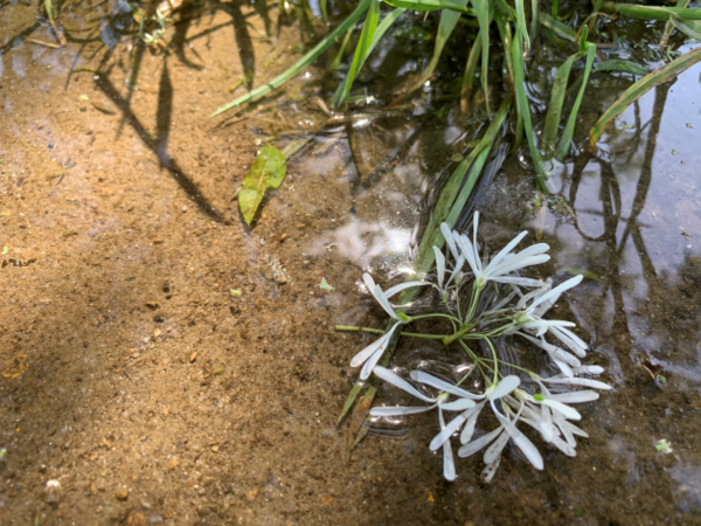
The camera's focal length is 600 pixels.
<question>Would you say the green grass blade at (457, 193) is wider than 30 millimeters?
A. Yes
B. No</question>
<answer>B</answer>
<question>how long the narrow white petal at (443, 385) in real life</question>
<answer>30 millimeters</answer>
<question>What distance is there between the submerged grass blade at (526, 110) and the narrow white petal at (443, 385)?
A. 94 millimeters
B. 56 millimeters
C. 157 millimeters
D. 33 millimeters</question>
<answer>C</answer>
<question>Next: the narrow white petal at (443, 385) or the green grass blade at (457, 193), which is closer to the camera?
A. the green grass blade
B. the narrow white petal</question>
<answer>B</answer>
